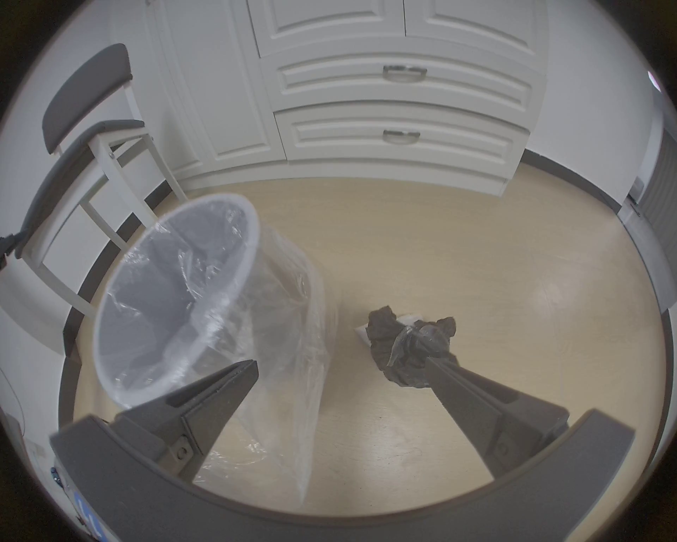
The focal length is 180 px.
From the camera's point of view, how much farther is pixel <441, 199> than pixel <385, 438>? 29.9 centimetres.
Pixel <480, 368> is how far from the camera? 24.6 centimetres.
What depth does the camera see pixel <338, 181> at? 62.0 centimetres.
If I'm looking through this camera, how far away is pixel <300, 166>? 62.8 centimetres.
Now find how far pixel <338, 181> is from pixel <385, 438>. 70.9 centimetres.
